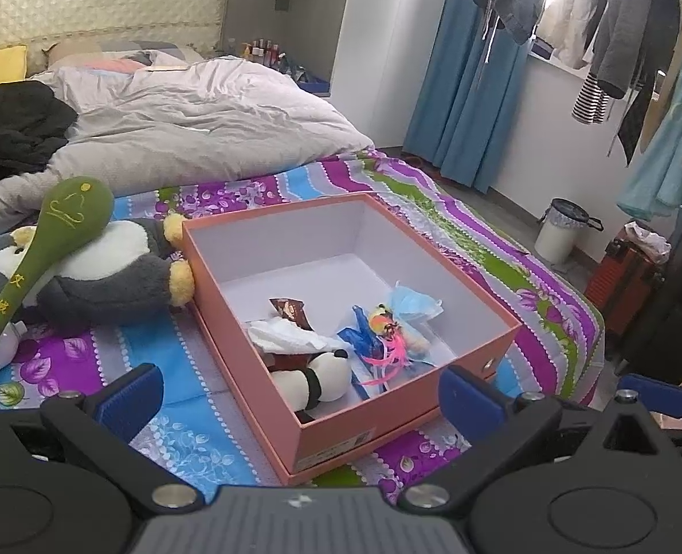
<question>I want the one farther from the camera, point (86, 216) or point (259, 61).</question>
<answer>point (259, 61)</answer>
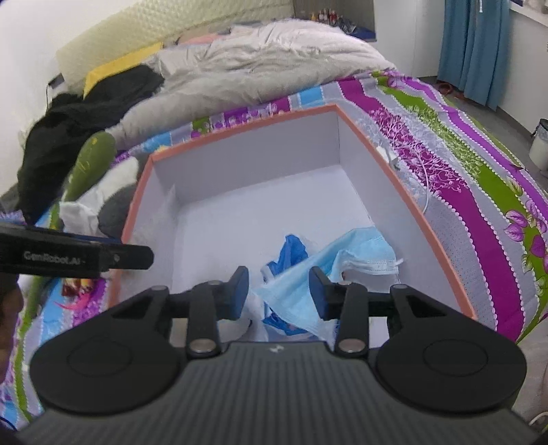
<question>I want the one farther from the camera, point (241, 22) or point (303, 159).</question>
<answer>point (241, 22)</answer>
